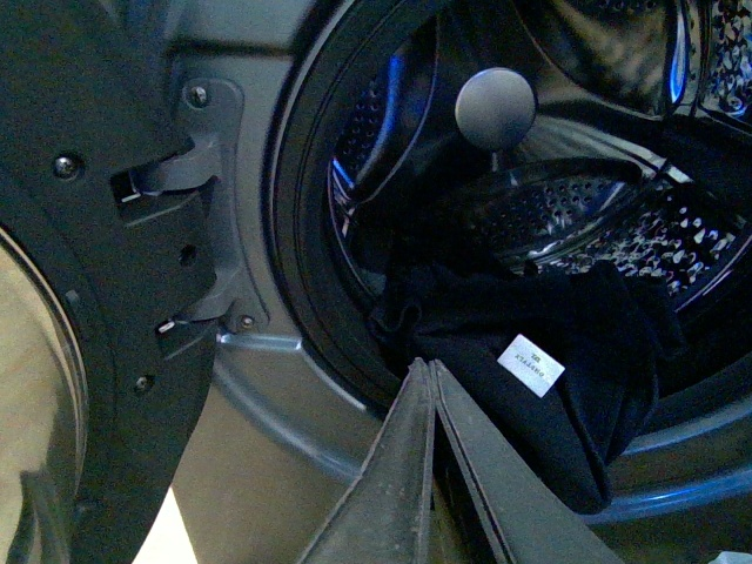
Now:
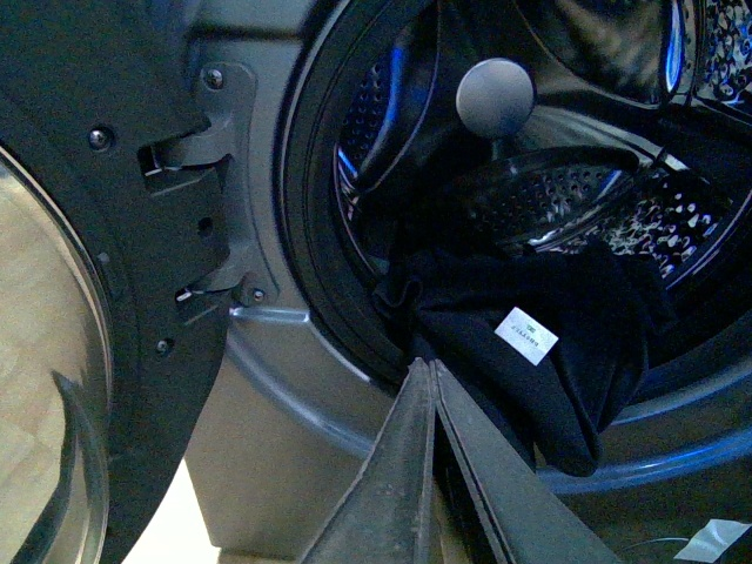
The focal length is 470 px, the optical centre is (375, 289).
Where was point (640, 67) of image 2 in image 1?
[643, 77]
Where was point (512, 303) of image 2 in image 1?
[516, 329]
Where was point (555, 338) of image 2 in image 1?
[561, 369]
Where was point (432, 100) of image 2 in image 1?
[431, 109]
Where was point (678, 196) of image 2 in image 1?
[683, 210]
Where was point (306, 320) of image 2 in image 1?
[297, 347]
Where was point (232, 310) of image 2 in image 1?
[219, 337]
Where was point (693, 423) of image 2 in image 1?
[705, 454]
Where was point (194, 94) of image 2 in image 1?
[175, 114]
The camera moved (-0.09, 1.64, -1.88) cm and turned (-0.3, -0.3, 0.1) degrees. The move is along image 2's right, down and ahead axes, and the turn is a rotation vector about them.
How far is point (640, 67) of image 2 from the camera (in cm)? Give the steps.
Same point in image 1: (643, 77)
Lens distortion: small
Corrected for the turn = (643, 77) rotated by (0.3, 0.3, -0.1) degrees = (647, 73)
Parallax in x = 647 - 640 = 7 px, too small to triangulate
Depth ~ 63.1 cm
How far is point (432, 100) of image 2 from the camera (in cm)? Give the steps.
Same point in image 1: (431, 109)
Lens distortion: small
Corrected for the turn = (431, 109) rotated by (0.3, 0.3, -0.1) degrees = (433, 106)
Parallax in y = 106 - 100 = 6 px, too small to triangulate
Depth ~ 68.7 cm
